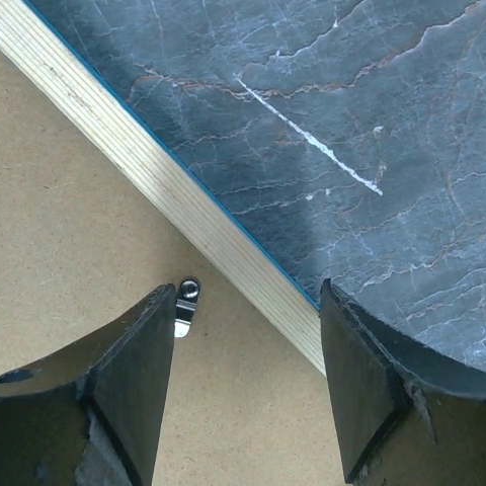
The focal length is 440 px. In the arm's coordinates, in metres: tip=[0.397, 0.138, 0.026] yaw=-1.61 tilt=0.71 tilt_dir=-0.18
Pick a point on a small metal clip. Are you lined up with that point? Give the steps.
Small metal clip: at (189, 288)
Where the gripper would land if lowered straight down: (245, 289)
Gap right in the image ≈ -0.019 m
Gap up in the image ≈ 0.000 m
Image right, in the arm's axes = (cos(yaw), sin(yaw)) = (cos(-1.61), sin(-1.61)) = (-0.039, -0.999)
Image up, in the arm's axes = (-sin(yaw), cos(yaw)) = (0.999, -0.039)
Move = gap right × image right + gap up × image up = -0.019 × (-0.039, -0.999) + 0.000 × (0.999, -0.039) = (0.001, 0.019) m
Target = tip + move = (0.397, 0.138) + (0.001, 0.019) = (0.398, 0.157) m
Distance to move = √(0.001² + 0.019²) = 0.019 m
Lined up (within 0.02 m)? 0.019 < 0.02, so yes
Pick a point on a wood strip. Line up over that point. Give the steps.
Wood strip: at (16, 30)
Where the gripper would land if lowered straight down: (245, 289)
Gap right in the image ≈ -0.068 m
Gap up in the image ≈ 0.083 m
Image right, in the arm's axes = (cos(yaw), sin(yaw)) = (cos(-1.61), sin(-1.61)) = (-0.039, -0.999)
Image up, in the arm's axes = (-sin(yaw), cos(yaw)) = (0.999, -0.039)
Move = gap right × image right + gap up × image up = -0.068 × (-0.039, -0.999) + 0.083 × (0.999, -0.039) = (0.086, 0.065) m
Target = tip + move = (0.397, 0.138) + (0.086, 0.065) = (0.483, 0.203) m
Distance to move = √(0.086² + 0.065²) = 0.108 m
Lined up already (within 0.02 m)? 0.108 ≥ 0.02, so no
